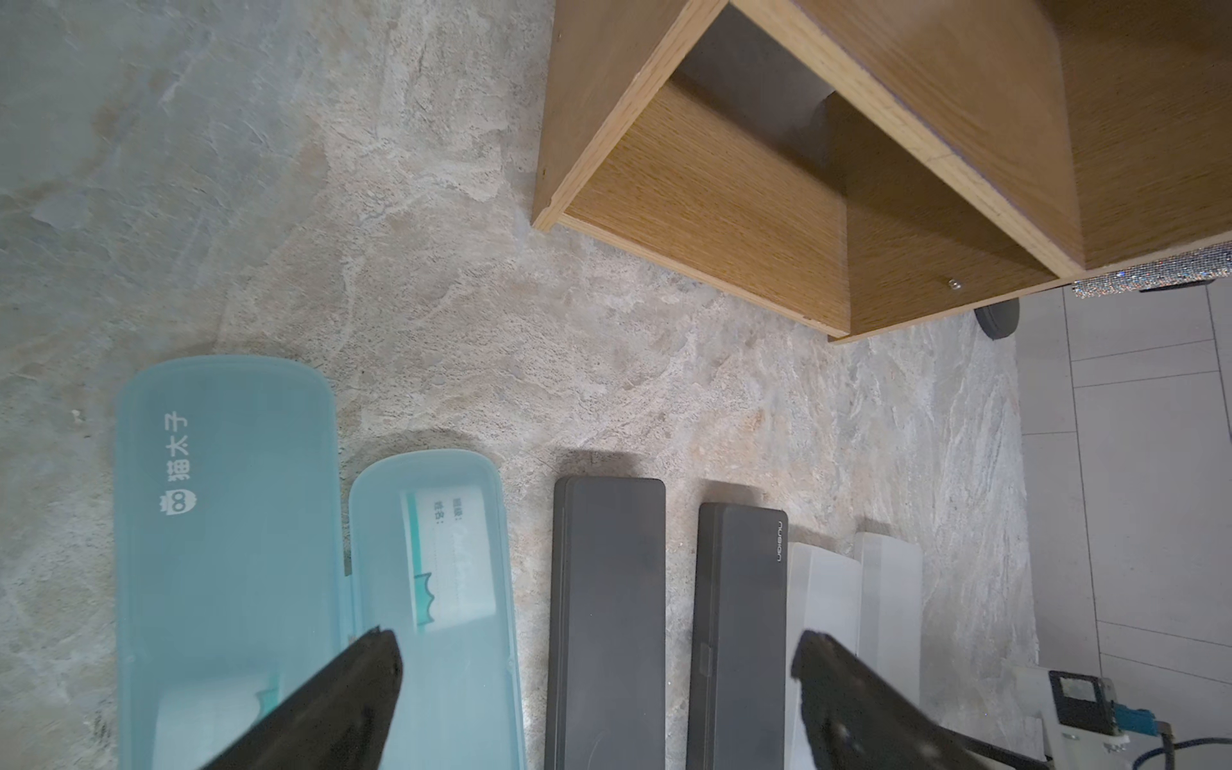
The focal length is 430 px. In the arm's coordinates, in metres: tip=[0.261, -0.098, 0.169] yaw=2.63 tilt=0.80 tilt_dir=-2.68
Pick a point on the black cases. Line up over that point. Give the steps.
Black cases: at (607, 600)
Going straight down, the gripper lands at: (458, 552)
Gap right in the picture ≈ 0.083 m
Gap up in the picture ≈ -0.031 m
Picture right, in the arm's axes = (cos(yaw), sin(yaw)) = (cos(2.63), sin(2.63)) = (-0.872, 0.490)
Picture up, in the arm's axes = (-sin(yaw), cos(yaw)) = (-0.490, -0.872)
Move = gap right × picture right + gap up × picture up = 0.083 × (-0.872, 0.490) + (-0.031) × (-0.490, -0.872) = (-0.057, 0.068) m
Goal = tip + move = (0.261, -0.098) + (-0.057, 0.068) = (0.204, -0.030) m
Distance to move = √((-0.057)² + 0.068²) = 0.089 m
Lined up before the move (within 0.02 m)? 0.089 ≥ 0.02, so no
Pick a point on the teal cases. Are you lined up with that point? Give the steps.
Teal cases: at (226, 533)
Going straight down, the gripper lands at: (458, 552)
Gap right in the picture ≈ -0.092 m
Gap up in the picture ≈ 0.013 m
Picture right, in the arm's axes = (cos(yaw), sin(yaw)) = (cos(2.63), sin(2.63)) = (-0.872, 0.490)
Picture up, in the arm's axes = (-sin(yaw), cos(yaw)) = (-0.490, -0.872)
Move = gap right × picture right + gap up × picture up = -0.092 × (-0.872, 0.490) + 0.013 × (-0.490, -0.872) = (0.074, -0.056) m
Goal = tip + move = (0.261, -0.098) + (0.074, -0.056) = (0.335, -0.154) m
Distance to move = √(0.074² + (-0.056)²) = 0.093 m
Lined up (within 0.02 m)? 0.093 ≥ 0.02, so no
